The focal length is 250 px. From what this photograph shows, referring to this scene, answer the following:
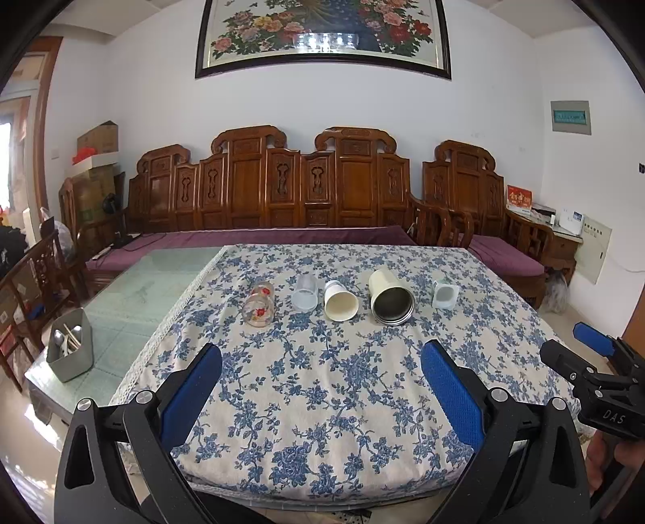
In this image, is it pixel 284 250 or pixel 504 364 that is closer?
pixel 504 364

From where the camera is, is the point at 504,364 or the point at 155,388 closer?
the point at 155,388

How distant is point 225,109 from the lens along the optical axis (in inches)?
53.20

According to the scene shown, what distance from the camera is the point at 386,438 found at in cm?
28.0

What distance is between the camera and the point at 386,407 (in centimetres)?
33.0

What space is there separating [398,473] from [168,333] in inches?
20.12

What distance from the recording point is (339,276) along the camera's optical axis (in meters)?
0.71

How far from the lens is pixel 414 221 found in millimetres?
1408

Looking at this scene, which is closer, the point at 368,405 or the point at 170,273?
the point at 368,405

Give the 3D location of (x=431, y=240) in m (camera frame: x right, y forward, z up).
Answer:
(0.541, 1.134, 0.168)

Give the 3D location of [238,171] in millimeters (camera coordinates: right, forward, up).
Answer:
(-559, 1481, 684)

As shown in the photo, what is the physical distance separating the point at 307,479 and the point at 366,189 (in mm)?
1532

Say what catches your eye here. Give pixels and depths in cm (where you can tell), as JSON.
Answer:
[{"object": "worktop", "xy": [132, 290], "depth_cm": 61.7}, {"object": "large metal-lined cup", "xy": [390, 303], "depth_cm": 52.6}, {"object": "small white square cup", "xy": [446, 295], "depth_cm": 55.3}, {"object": "cream paper cup", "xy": [339, 300], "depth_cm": 51.8}, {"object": "clear plastic cup", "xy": [305, 293]}, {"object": "blue-flowered cloth", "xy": [322, 382], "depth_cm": 37.8}]

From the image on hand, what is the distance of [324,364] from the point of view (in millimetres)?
411

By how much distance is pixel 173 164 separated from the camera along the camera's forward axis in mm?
1453

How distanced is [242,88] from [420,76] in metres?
1.24

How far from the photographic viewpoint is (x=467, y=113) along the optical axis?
129.9 centimetres

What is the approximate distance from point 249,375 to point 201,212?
147.7 centimetres
